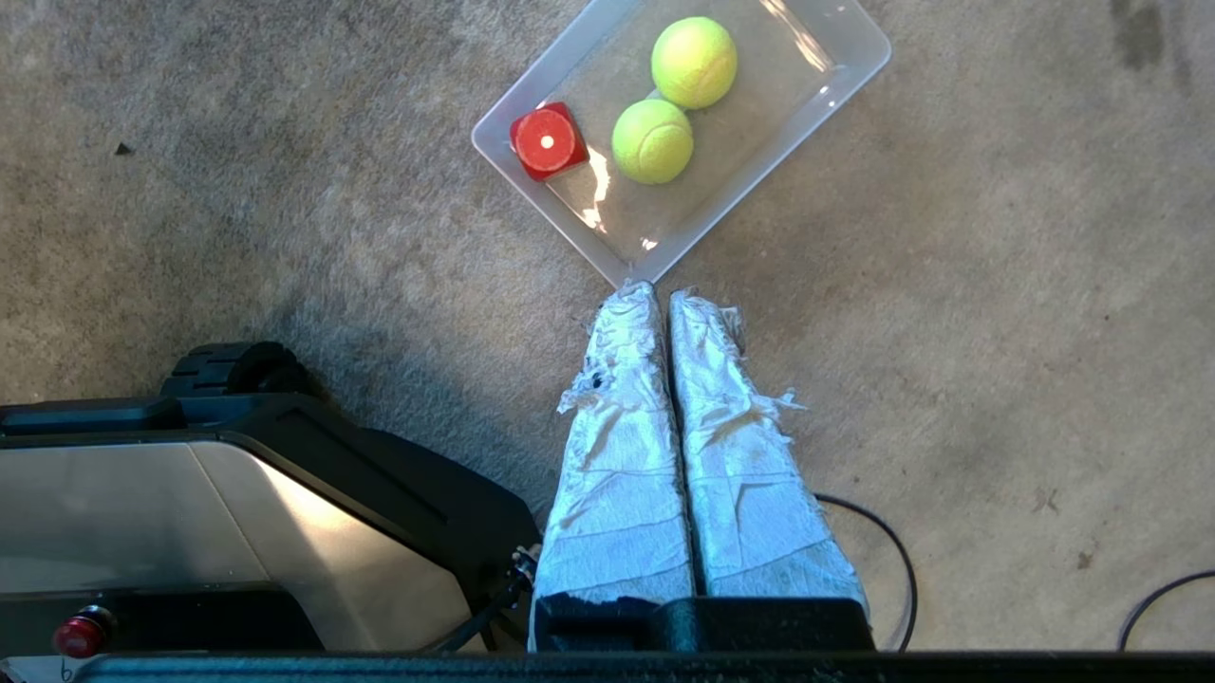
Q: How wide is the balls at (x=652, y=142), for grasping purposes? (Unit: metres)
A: Best guess: 0.061 m.
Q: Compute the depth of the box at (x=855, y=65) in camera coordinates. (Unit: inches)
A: Close to 18.9 in.
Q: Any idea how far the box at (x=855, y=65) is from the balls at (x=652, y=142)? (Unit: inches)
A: roughly 6.9 in
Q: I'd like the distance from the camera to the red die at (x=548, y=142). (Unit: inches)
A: Estimated at 18.7 in.
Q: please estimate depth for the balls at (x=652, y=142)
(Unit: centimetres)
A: Close to 46.2 cm.
